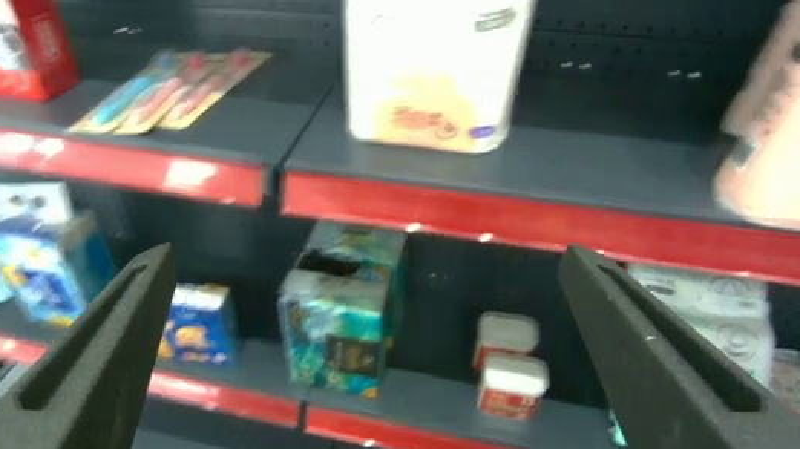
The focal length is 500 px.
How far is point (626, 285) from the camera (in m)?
0.107
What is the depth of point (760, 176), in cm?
40.3
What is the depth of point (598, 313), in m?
0.109
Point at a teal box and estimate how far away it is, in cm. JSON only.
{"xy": [55, 259], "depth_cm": 71.3}
